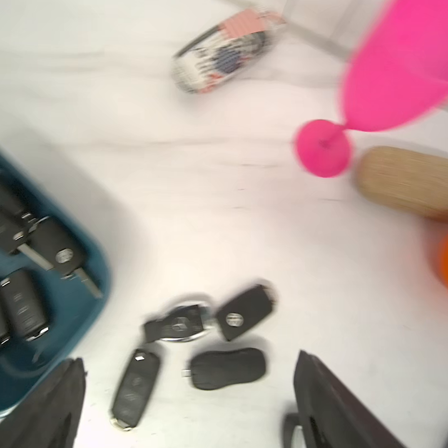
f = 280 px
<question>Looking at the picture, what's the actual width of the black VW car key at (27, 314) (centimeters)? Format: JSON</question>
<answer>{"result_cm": 3.4}</answer>
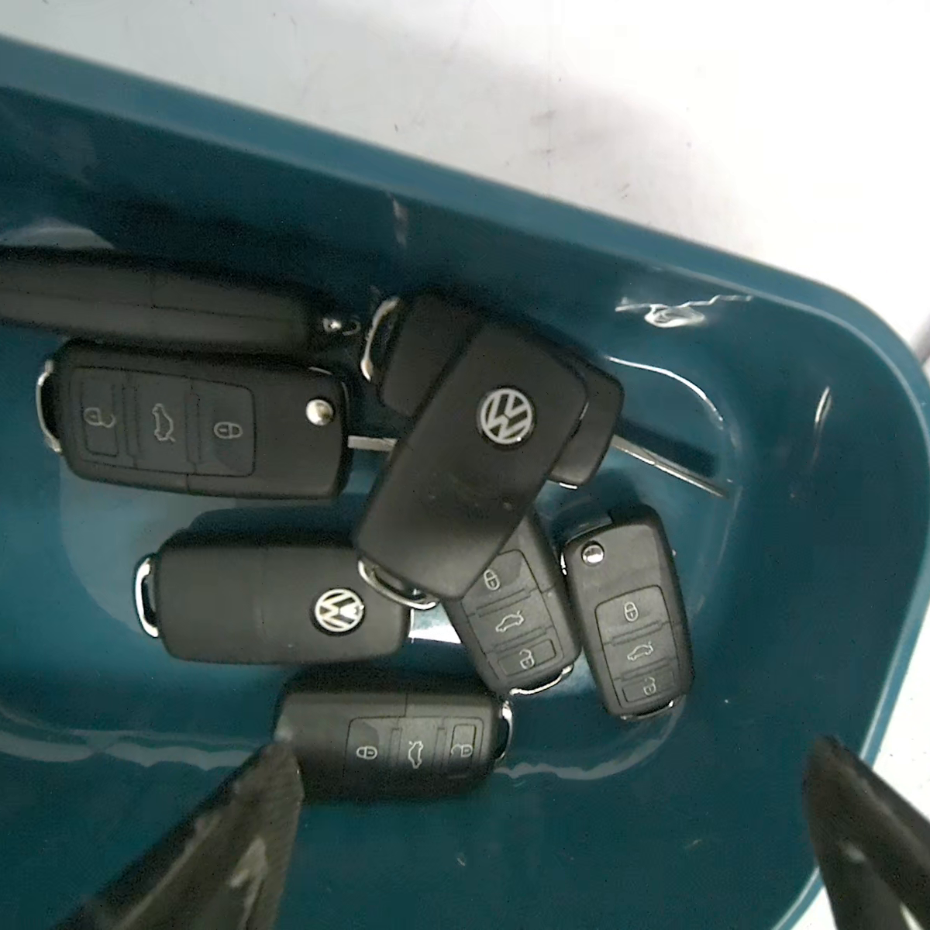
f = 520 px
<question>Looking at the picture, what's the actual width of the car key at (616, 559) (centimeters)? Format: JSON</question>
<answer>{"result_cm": 3.1}</answer>
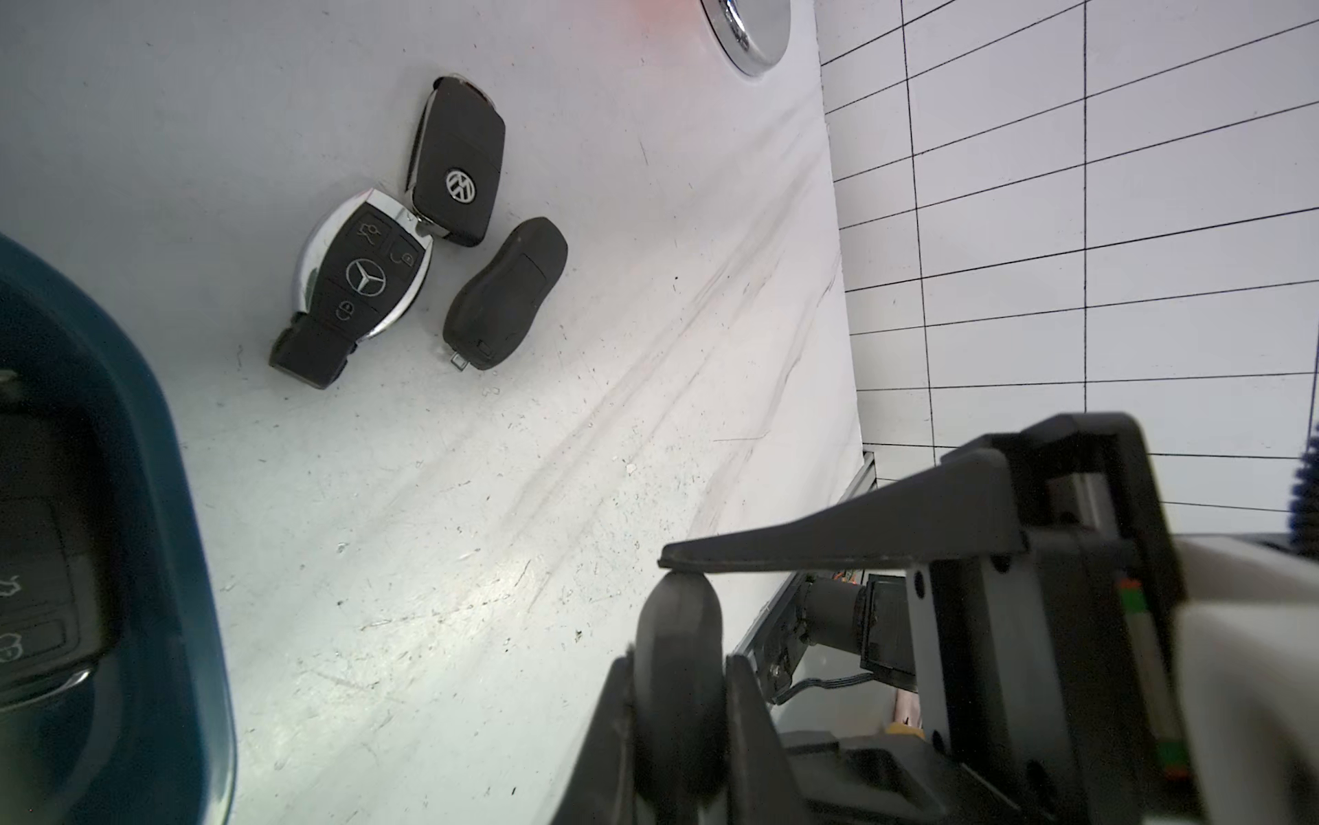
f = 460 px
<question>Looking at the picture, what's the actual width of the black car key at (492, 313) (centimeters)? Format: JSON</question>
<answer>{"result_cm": 3.8}</answer>
